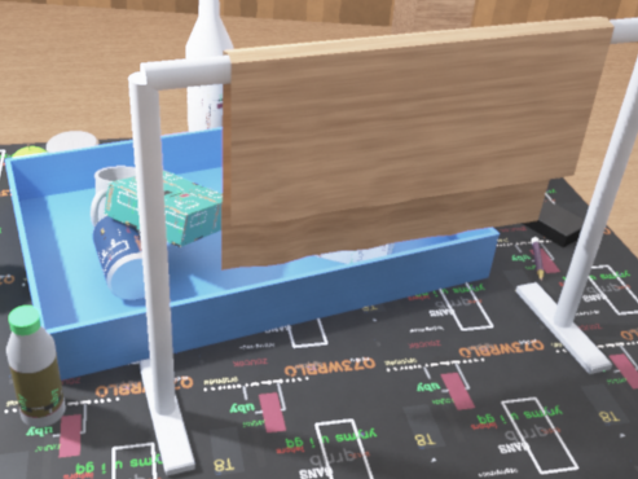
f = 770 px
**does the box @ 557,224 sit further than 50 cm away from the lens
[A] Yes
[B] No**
A

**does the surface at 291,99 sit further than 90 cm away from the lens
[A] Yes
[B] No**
B

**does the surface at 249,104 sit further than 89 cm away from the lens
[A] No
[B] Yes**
A

